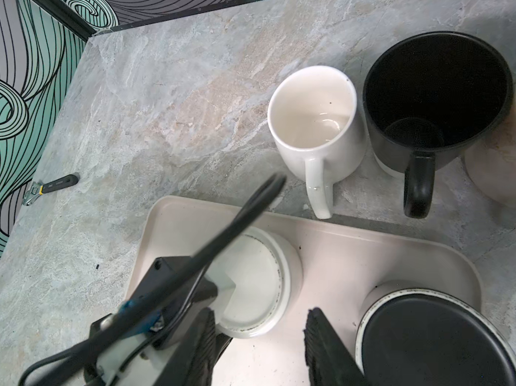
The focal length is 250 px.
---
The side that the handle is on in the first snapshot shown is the right.
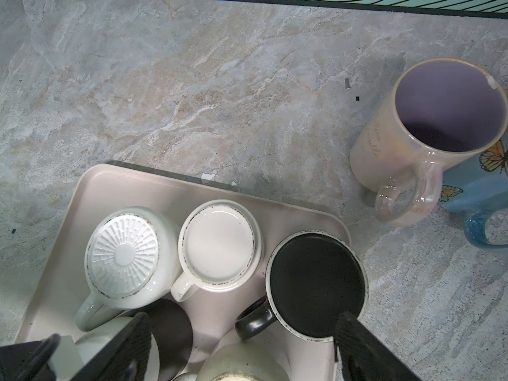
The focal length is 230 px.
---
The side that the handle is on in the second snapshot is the right.
